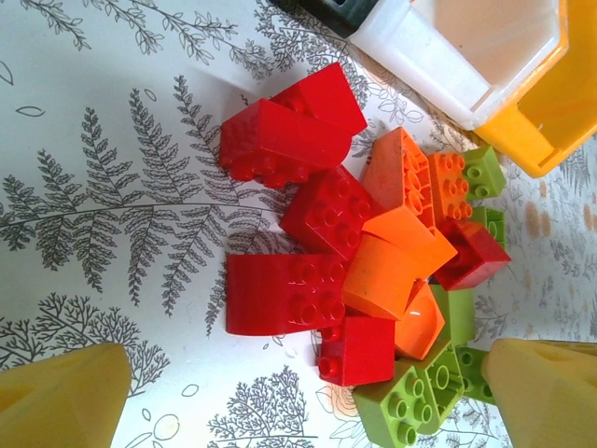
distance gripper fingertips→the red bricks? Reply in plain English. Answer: Measured from the fingertips, the red bricks is 5 cm away.
